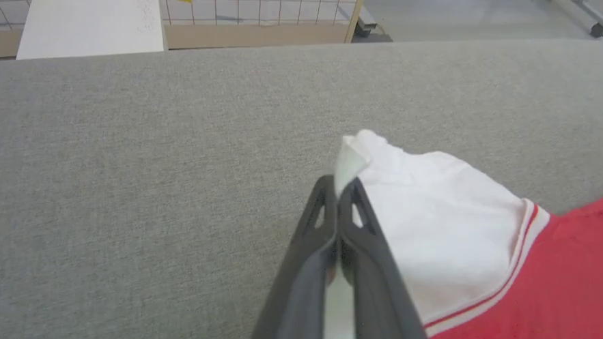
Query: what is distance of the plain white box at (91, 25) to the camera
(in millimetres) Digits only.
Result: 606
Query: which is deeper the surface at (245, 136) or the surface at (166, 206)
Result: surface at (245, 136)
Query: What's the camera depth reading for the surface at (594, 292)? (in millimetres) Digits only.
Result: 198
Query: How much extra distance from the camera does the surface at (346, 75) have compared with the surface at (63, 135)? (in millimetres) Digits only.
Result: 78
